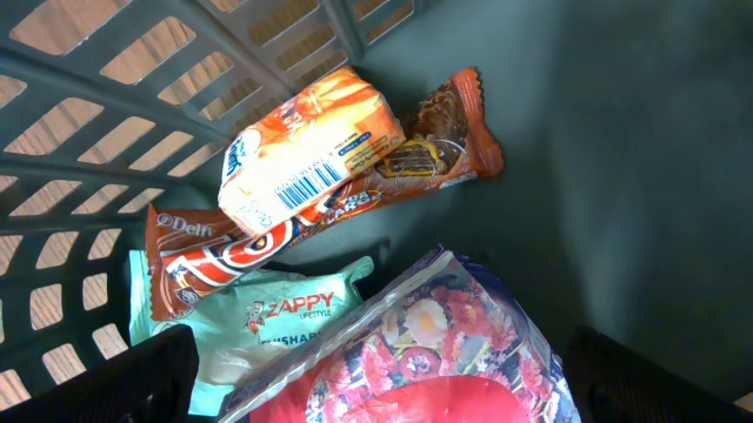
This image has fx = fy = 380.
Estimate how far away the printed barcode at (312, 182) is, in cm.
15.2
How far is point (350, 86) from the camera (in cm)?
15.7
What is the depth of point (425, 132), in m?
0.170
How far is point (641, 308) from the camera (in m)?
0.190
